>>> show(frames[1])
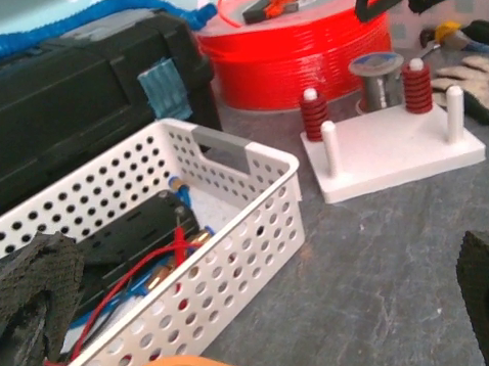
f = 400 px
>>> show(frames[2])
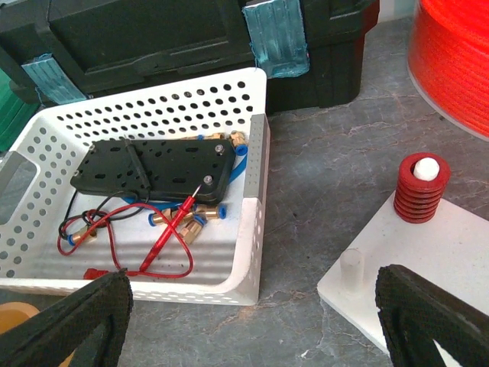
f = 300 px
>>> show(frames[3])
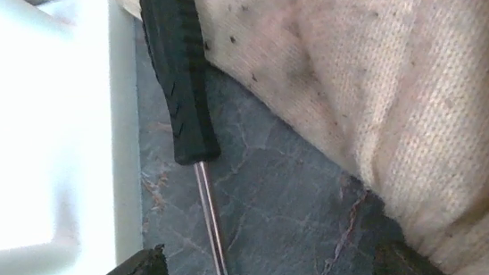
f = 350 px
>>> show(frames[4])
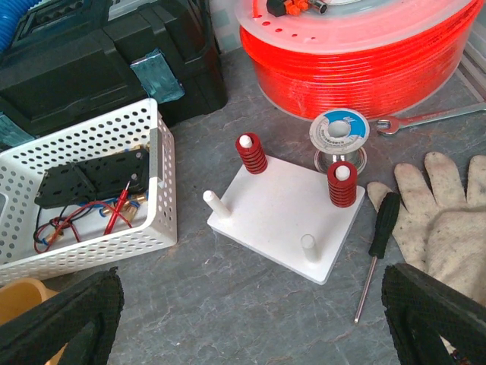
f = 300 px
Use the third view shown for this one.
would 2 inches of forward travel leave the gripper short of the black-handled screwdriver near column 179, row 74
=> No
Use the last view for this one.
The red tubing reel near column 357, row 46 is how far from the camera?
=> Depth: 12.0 inches.
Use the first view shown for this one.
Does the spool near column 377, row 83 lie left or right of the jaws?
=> From what I can see, right.
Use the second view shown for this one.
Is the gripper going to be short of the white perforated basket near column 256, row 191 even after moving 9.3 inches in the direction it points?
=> No
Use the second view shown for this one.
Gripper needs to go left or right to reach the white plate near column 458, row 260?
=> Looks like right.
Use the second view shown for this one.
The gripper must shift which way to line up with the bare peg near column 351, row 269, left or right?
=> Looks like right.
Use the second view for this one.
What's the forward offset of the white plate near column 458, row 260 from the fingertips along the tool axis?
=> 3.6 inches forward.
